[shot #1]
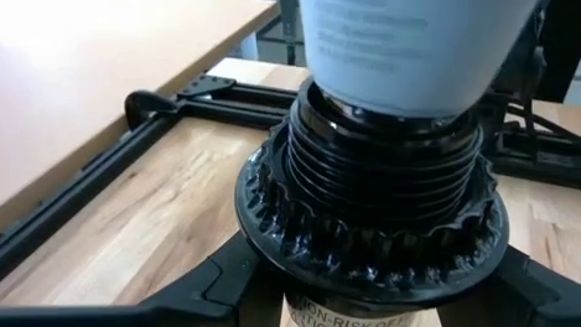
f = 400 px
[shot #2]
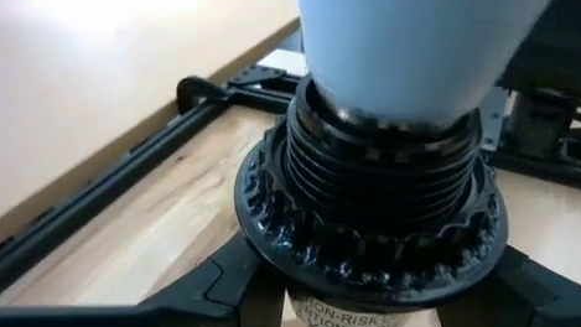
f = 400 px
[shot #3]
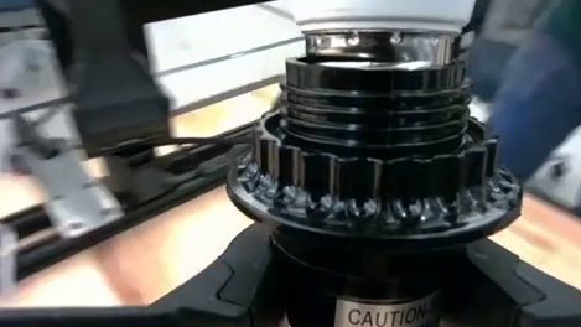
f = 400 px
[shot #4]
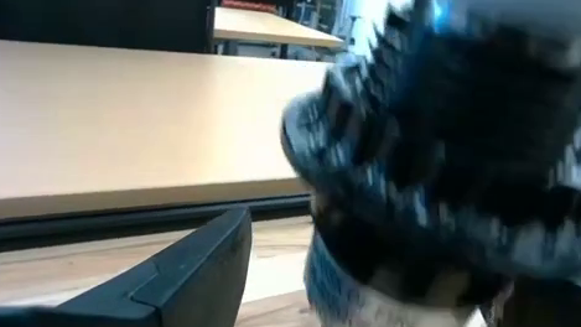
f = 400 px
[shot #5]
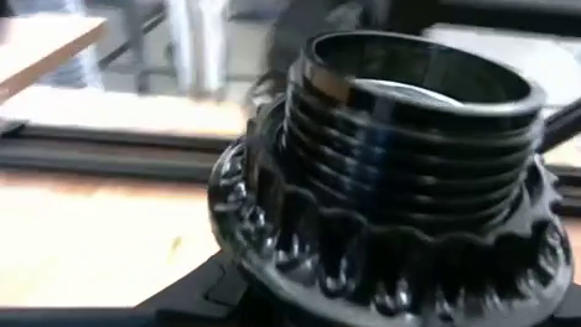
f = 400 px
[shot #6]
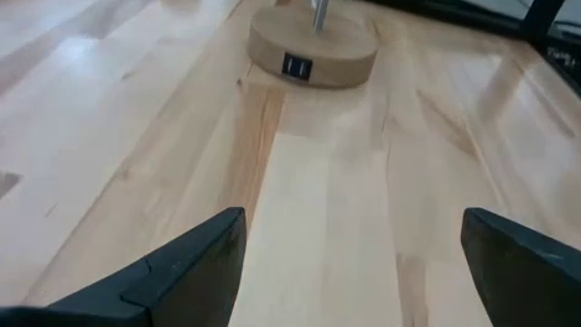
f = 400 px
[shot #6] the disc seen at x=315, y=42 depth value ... 15.9 inches
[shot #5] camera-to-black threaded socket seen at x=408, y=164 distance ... 2.1 inches
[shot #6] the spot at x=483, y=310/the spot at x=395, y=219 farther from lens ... The spot at x=395, y=219
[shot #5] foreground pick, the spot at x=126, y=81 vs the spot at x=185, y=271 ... The spot at x=185, y=271
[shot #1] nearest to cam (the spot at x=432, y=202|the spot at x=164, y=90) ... The spot at x=432, y=202
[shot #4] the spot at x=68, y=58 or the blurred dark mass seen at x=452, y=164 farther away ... The spot at x=68, y=58
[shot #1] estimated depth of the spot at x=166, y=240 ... 14.9 inches
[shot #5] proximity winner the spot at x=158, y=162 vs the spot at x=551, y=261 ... The spot at x=551, y=261
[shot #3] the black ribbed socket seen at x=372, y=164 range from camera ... 2.5 inches
